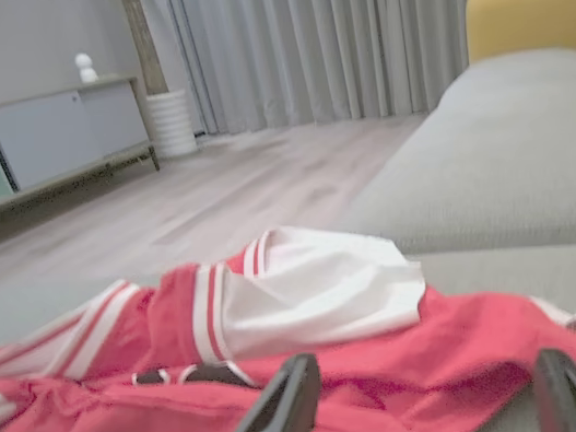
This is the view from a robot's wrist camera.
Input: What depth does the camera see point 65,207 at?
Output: 283.1 cm.
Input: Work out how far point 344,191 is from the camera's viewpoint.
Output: 215.2 cm.
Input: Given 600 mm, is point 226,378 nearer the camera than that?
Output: Yes.
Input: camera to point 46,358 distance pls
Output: 32.0 cm.
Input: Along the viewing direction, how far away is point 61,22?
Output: 325.1 cm.
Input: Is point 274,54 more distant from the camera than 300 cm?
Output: Yes.
